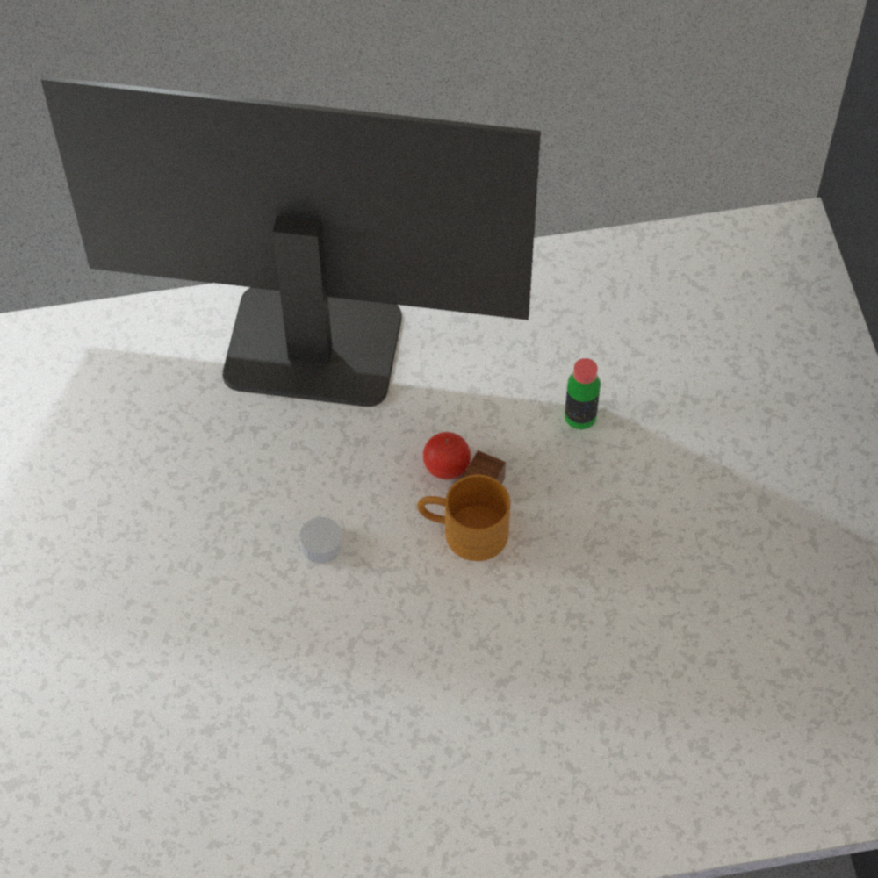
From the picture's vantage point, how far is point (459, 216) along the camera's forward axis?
226.6 centimetres

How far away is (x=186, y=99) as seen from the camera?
85.07 inches

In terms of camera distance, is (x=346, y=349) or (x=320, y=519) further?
(x=346, y=349)

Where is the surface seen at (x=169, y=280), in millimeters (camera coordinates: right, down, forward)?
(-513, -301, 3647)

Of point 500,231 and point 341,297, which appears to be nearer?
point 500,231

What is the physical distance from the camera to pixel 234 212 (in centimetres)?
232.2

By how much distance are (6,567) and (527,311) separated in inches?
28.43

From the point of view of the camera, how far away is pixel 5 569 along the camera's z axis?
2375mm

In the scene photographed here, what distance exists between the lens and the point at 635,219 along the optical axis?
372.2 cm

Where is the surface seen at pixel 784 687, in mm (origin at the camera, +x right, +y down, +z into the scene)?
(412, 296, 2288)

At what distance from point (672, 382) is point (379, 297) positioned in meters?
0.407

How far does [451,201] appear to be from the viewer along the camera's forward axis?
2244 millimetres

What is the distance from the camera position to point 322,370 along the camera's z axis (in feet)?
8.265

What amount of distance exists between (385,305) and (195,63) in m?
1.548

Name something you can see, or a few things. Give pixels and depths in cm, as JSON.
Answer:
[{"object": "mug", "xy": [473, 516], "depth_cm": 240.9}, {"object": "cap", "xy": [320, 540], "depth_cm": 236.8}]

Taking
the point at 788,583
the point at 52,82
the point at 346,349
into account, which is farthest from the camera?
the point at 346,349

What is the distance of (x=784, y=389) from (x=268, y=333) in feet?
2.249

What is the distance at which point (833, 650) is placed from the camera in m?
2.313
